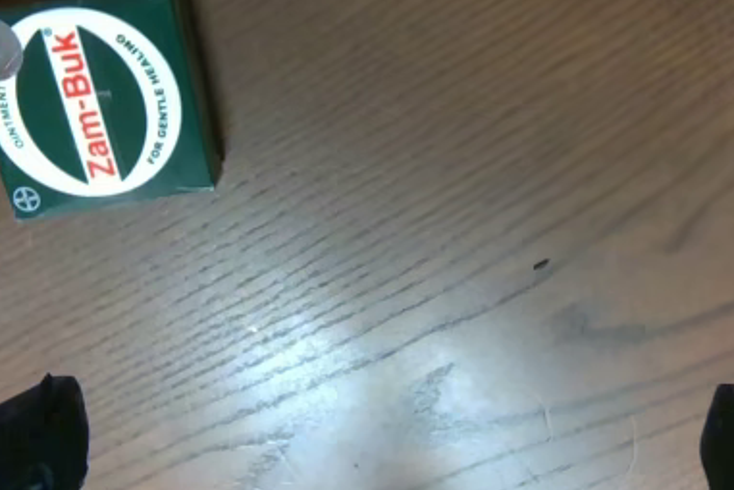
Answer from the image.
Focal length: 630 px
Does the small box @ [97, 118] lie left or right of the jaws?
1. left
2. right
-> 1.
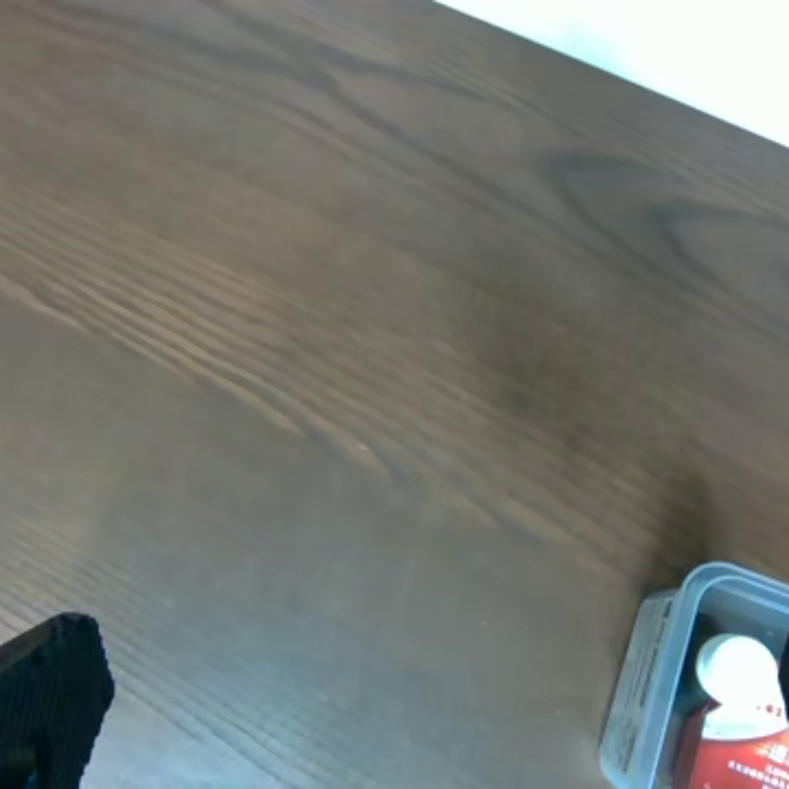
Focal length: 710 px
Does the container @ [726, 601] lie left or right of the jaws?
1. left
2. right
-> 2.
